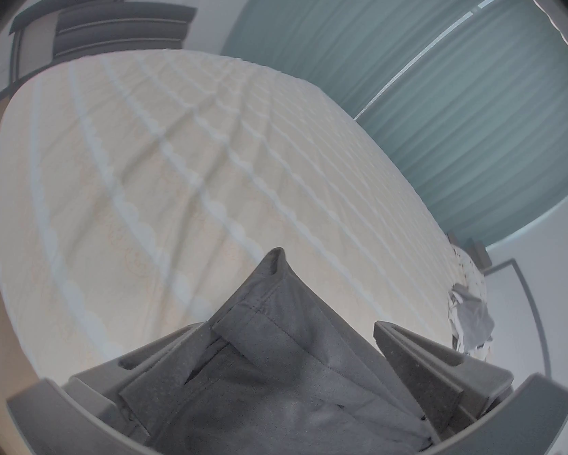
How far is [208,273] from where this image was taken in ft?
0.46

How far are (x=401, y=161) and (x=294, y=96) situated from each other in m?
1.15

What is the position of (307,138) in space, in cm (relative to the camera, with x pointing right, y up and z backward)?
(5.3, 20.8, -39.1)

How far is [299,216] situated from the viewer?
0.24 metres

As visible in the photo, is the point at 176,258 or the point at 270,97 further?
the point at 270,97

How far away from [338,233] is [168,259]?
8.92 inches

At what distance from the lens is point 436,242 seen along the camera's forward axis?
2.329 feet

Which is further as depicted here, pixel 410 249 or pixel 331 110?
pixel 331 110

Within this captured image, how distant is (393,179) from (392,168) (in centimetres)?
22.3

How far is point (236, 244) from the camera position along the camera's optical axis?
6.68 inches

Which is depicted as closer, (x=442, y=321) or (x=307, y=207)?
(x=307, y=207)

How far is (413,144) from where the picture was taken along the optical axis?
3.706 feet

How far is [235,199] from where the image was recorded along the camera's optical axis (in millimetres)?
196

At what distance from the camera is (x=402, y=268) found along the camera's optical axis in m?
0.34

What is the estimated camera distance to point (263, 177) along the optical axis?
0.24m

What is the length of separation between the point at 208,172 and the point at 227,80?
0.35 m

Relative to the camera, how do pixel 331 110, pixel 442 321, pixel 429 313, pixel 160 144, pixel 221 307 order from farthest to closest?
pixel 331 110
pixel 442 321
pixel 429 313
pixel 160 144
pixel 221 307

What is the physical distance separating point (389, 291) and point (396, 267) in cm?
8.0

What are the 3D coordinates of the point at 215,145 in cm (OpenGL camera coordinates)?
(-9.2, 11.0, -22.0)

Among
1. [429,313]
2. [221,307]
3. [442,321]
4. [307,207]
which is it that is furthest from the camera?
[442,321]

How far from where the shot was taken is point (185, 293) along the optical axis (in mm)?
123

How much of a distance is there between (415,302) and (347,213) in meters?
0.25

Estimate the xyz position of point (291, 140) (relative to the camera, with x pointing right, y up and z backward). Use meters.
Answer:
(0.014, 0.178, -0.343)
